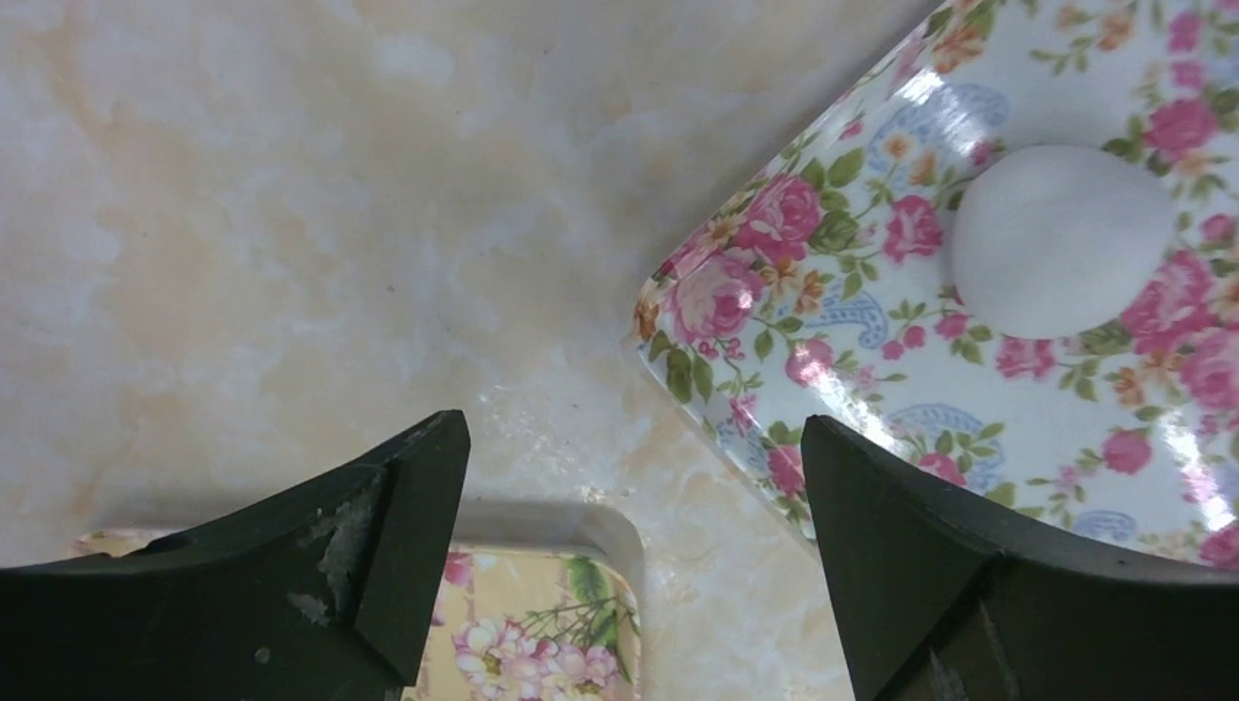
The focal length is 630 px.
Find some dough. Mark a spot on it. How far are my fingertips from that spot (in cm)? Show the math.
Where the fingertips would meet: pixel (630, 432), depth ≈ 14.9 cm
Dough: pixel (1064, 219), depth ≈ 16.3 cm
Forward = object depth - fingertip depth = 16.3 - 14.9 = 1.4 cm
Right of the fingertips ≈ 11.4 cm
Down from the fingertips ≈ -5.3 cm
Distance = √(forward² + right² + down²) = √(1.4² + 11.4² + (-5.3)²) = 12.6 cm
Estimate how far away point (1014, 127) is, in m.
0.180
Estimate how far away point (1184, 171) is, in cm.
17.9
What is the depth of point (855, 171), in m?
0.187
